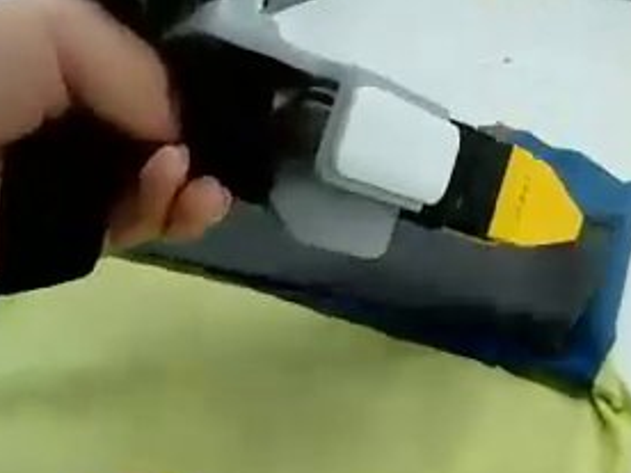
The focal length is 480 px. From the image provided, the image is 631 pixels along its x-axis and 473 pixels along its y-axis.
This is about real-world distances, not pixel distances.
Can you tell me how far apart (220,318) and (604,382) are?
166 millimetres

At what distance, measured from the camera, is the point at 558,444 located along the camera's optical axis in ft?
0.45

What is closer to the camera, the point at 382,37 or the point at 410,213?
the point at 410,213

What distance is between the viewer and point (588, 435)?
0.443 ft

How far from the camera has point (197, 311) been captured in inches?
9.00

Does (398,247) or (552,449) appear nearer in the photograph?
(552,449)

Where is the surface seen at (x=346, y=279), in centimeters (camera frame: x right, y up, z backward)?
(1.4, -2.0, -22.0)

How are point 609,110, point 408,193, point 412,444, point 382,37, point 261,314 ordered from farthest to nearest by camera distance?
point 382,37 → point 609,110 → point 261,314 → point 412,444 → point 408,193

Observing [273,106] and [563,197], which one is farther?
[563,197]

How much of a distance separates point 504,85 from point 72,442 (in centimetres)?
41.1

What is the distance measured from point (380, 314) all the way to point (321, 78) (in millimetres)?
123

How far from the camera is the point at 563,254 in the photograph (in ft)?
0.65

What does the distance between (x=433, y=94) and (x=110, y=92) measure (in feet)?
1.11

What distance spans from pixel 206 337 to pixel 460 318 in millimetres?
113

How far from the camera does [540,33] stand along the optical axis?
534mm

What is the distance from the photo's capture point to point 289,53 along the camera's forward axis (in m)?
0.10

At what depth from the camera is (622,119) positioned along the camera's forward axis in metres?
0.31

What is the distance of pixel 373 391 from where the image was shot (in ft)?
0.57

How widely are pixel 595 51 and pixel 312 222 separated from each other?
51.0cm

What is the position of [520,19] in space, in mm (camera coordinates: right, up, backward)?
(273, 321, -600)

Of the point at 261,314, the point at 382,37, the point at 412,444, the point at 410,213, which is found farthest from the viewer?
the point at 382,37

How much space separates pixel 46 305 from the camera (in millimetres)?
260

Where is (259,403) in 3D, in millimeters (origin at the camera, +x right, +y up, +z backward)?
(-24, -63, -180)
